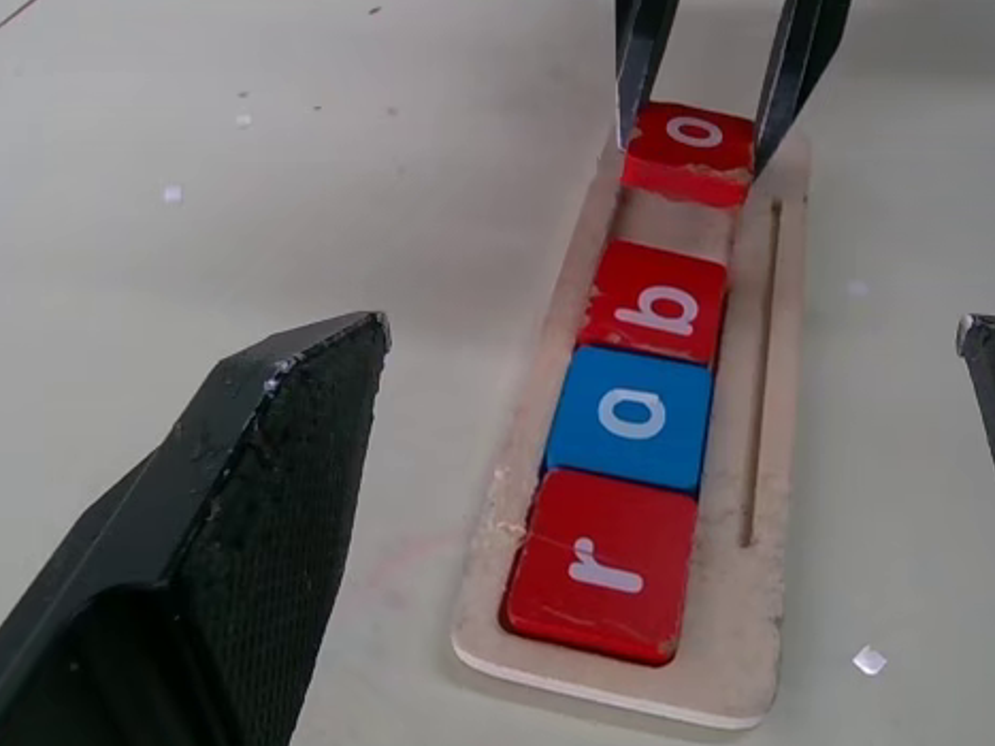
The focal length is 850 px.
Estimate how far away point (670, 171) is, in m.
0.211
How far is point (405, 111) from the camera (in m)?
0.256
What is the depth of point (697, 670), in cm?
14.7
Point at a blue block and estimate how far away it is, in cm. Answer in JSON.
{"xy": [629, 418], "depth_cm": 17.7}
